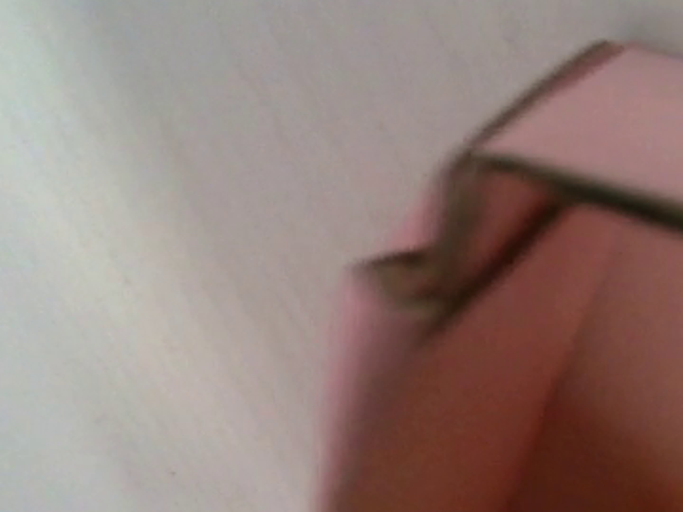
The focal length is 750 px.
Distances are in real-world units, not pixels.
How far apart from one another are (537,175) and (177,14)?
0.054 meters

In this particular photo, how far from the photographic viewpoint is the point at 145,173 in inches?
3.99

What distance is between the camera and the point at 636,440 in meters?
0.077

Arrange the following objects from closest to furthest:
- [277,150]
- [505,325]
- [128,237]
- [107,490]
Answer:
1. [505,325]
2. [277,150]
3. [128,237]
4. [107,490]

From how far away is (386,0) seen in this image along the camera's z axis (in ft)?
0.243

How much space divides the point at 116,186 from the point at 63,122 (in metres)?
0.011

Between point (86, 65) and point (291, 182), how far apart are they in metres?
0.032

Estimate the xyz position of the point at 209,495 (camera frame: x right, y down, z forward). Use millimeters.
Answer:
(-23, 41, 126)

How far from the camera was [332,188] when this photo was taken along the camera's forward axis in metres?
0.086

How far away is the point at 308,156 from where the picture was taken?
0.284 ft

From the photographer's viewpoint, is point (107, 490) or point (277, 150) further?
point (107, 490)

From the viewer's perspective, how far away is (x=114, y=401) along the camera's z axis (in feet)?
0.421

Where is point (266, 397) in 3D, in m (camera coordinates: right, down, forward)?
(-0.011, 0.021, 0.108)

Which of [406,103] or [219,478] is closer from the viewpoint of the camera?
[406,103]

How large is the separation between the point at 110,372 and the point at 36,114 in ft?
0.142

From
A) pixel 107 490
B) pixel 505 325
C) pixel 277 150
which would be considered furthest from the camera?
pixel 107 490

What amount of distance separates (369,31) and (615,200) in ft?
0.122

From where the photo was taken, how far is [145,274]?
0.361 feet

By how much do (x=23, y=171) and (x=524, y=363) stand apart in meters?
0.082

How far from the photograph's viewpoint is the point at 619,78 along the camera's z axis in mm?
60

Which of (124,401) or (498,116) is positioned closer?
(498,116)

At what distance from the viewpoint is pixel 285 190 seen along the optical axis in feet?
0.296

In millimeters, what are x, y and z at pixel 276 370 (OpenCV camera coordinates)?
(-9, 16, 104)
